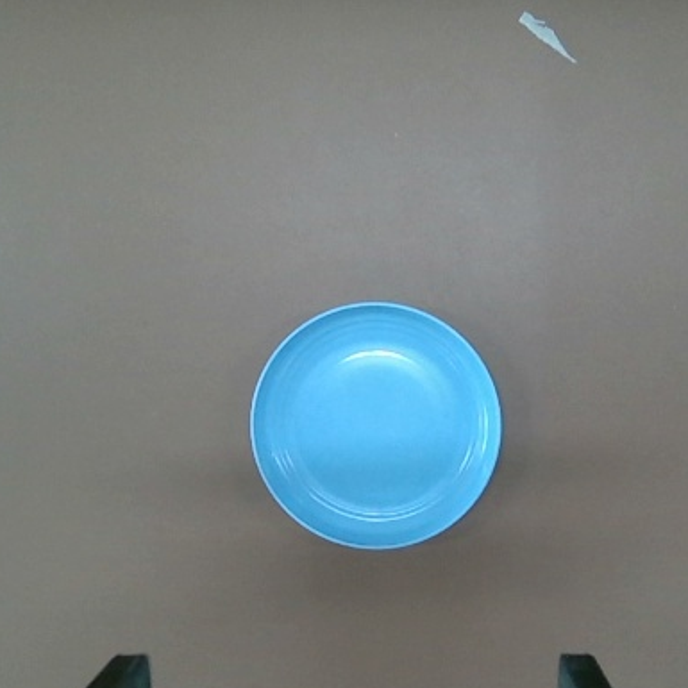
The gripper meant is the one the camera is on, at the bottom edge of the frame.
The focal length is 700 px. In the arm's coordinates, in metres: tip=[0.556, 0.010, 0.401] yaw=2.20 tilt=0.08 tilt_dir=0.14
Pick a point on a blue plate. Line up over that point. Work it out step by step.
Blue plate: pixel (377, 417)
Spot straight below the gripper: (406, 405)
Gap right in the image ≈ -0.024 m
Gap up in the image ≈ -0.009 m
Image right, in the arm's axes = (cos(yaw), sin(yaw)) = (cos(2.20), sin(2.20)) = (-0.589, 0.808)
Image up, in the arm's axes = (-sin(yaw), cos(yaw)) = (-0.808, -0.589)
Move = gap right · image right + gap up · image up = -0.024 · (-0.589, 0.808) + (-0.009) · (-0.808, -0.589) = (0.021, -0.014) m
New position = tip + move = (0.556, 0.010) + (0.021, -0.014) = (0.577, -0.004) m
Length of the move = √(0.021² + (-0.014)²) = 0.025 m
Lined up to begin with (within 0.02 m)? 0.025 ≥ 0.02, so no
